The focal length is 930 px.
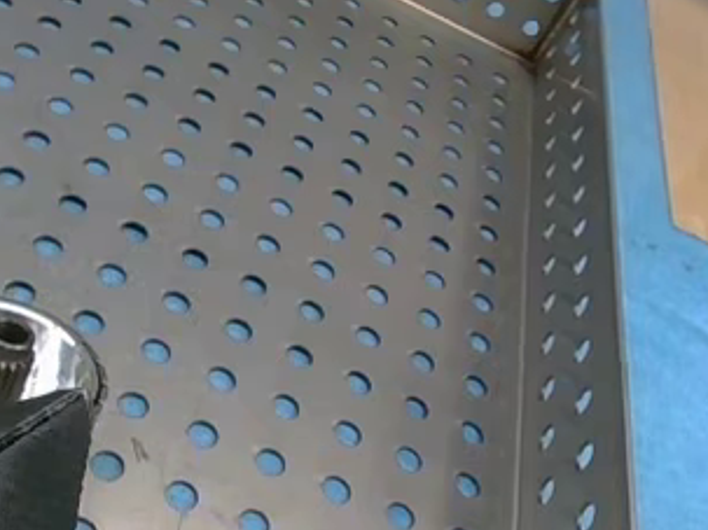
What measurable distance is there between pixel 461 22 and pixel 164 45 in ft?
0.405

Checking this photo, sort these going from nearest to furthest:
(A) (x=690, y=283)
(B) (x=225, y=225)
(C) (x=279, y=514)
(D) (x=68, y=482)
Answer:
(D) (x=68, y=482) < (C) (x=279, y=514) < (B) (x=225, y=225) < (A) (x=690, y=283)

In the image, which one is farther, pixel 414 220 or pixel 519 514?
pixel 414 220

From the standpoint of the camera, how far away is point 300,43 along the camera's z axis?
289 millimetres

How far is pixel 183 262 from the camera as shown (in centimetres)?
21.2

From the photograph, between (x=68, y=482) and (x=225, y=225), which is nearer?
(x=68, y=482)

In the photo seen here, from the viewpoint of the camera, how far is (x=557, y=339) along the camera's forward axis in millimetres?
225

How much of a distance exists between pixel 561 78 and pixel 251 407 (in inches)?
6.74

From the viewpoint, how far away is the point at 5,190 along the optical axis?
20.5 centimetres

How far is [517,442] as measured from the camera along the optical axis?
21.6 centimetres

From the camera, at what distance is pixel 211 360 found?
197mm

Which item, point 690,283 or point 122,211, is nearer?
point 122,211

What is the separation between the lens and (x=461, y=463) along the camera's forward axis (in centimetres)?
20.6

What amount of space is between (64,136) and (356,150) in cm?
8.2

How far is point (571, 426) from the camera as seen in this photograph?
20.3cm

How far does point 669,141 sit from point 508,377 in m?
0.158

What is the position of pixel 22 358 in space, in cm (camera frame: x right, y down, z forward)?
(-5.4, 1.6, 14.8)

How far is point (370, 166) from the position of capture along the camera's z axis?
262 mm

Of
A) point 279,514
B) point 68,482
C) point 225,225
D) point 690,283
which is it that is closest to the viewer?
point 68,482

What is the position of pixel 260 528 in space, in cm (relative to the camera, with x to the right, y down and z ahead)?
(-1.8, 5.2, 17.6)

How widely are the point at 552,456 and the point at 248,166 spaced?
0.105 meters

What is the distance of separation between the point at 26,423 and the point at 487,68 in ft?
0.879

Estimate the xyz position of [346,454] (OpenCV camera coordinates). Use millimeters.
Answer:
(-1, 41, 195)
